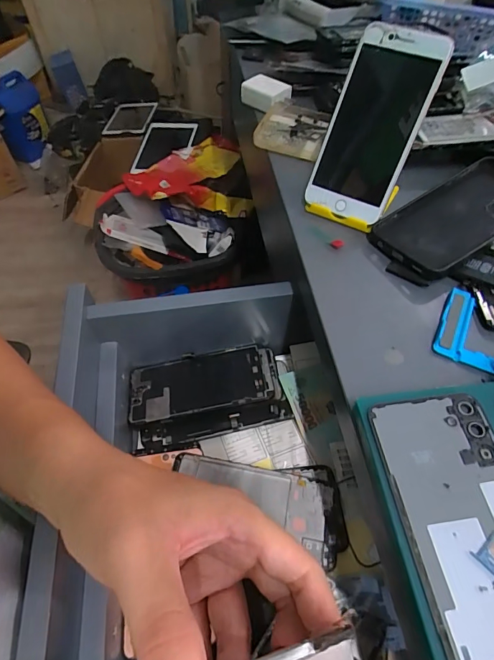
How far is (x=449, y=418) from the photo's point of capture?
0.838 feet

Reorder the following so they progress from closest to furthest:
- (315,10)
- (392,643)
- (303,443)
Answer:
(392,643) → (303,443) → (315,10)

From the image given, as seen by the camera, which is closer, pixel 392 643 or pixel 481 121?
pixel 392 643

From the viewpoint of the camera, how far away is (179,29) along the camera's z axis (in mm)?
1730

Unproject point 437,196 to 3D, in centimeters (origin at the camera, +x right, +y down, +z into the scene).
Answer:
(18.1, -12.6, 38.6)

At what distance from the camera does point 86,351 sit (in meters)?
0.415

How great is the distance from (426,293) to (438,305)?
0.60 inches

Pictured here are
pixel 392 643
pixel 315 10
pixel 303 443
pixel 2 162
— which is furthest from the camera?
pixel 2 162

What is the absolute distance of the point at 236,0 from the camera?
59.6 cm

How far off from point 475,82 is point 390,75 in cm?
18.9

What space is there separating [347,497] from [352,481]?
0.016 meters

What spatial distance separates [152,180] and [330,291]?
2.452ft

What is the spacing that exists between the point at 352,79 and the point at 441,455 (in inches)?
12.21

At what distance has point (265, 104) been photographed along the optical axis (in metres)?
0.501

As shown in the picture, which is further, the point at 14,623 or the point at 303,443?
the point at 303,443

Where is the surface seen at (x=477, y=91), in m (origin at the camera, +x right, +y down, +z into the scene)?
(0.260, -0.268, 0.458)

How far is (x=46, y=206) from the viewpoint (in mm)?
1531

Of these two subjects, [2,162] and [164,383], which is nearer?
[164,383]

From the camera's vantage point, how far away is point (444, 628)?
0.640ft

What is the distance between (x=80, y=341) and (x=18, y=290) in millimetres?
1008

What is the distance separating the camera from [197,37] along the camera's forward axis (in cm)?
138.6

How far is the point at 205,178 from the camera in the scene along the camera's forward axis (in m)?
0.910

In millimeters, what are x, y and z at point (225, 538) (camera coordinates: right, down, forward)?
(-11, 101, 198)
